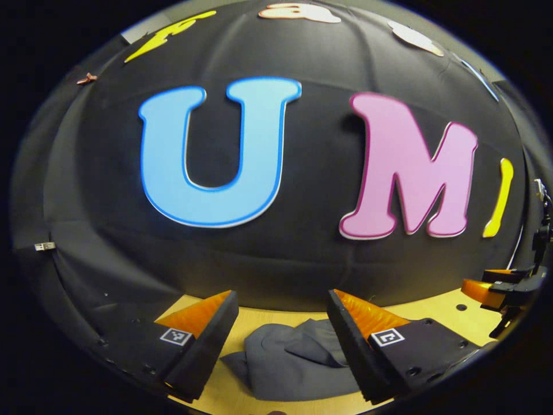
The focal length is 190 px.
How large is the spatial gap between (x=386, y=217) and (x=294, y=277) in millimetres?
230

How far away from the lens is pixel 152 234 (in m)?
0.372

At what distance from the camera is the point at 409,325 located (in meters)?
0.052

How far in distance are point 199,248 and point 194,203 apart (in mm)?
118

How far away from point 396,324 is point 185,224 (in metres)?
0.368

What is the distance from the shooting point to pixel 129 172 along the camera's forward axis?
0.324 metres

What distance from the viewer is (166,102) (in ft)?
0.884

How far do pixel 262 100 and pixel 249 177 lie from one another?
0.498 ft

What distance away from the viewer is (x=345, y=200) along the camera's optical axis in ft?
0.969

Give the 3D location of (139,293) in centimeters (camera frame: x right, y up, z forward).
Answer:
(-47.6, -32.8, 43.2)

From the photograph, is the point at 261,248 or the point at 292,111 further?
the point at 261,248

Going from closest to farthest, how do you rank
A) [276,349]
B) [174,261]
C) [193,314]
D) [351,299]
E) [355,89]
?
[193,314]
[351,299]
[355,89]
[276,349]
[174,261]

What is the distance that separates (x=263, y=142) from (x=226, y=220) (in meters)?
0.167

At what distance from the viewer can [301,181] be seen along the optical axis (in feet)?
0.964

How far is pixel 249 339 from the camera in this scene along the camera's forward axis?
348 millimetres

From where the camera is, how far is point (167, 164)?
0.303 m

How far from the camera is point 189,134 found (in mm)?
285

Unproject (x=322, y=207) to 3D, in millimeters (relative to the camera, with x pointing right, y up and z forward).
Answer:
(78, 0, 304)

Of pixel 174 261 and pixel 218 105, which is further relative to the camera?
pixel 174 261

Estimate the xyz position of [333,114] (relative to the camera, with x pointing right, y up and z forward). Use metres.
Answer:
(0.092, 0.174, 0.257)

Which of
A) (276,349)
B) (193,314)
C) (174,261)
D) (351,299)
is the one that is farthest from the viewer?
(174,261)

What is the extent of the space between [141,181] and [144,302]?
482 mm

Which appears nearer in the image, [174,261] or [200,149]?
[200,149]
